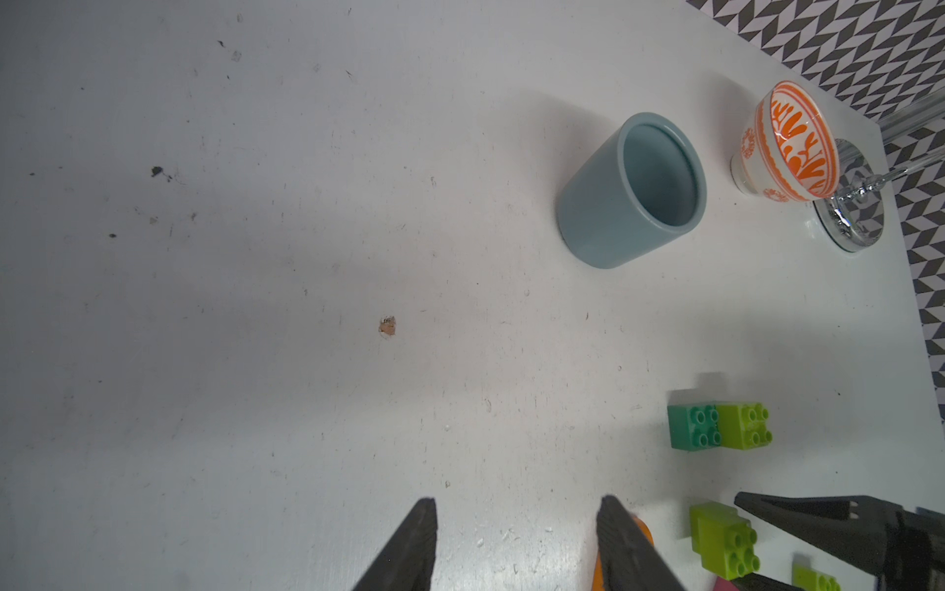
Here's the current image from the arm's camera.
[request] Which direction, left or right, do you sweep the lime green brick at pixel (723, 534) to get it farther from the gripper, as the camera sees it? Return JSON.
[reply] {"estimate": "right"}
[request] Is the gripper's left side, from the camera's view, the side facing the grey-blue round cup? Return JSON.
[reply] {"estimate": "no"}
